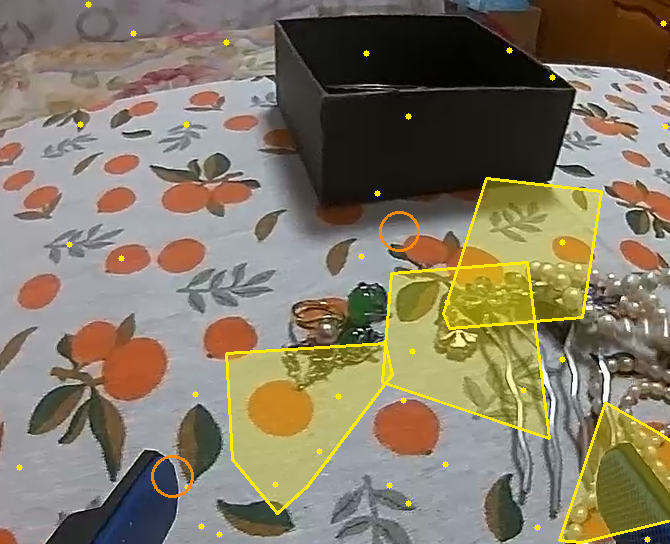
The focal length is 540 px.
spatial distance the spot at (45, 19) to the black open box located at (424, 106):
81 inches.
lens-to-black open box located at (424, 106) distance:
9 inches.
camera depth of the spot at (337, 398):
7 inches.
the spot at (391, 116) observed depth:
9 inches.
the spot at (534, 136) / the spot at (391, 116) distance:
3 inches.
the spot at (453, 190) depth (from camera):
10 inches.
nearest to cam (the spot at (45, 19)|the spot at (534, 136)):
The spot at (534, 136).
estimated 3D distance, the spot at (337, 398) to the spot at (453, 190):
5 inches.
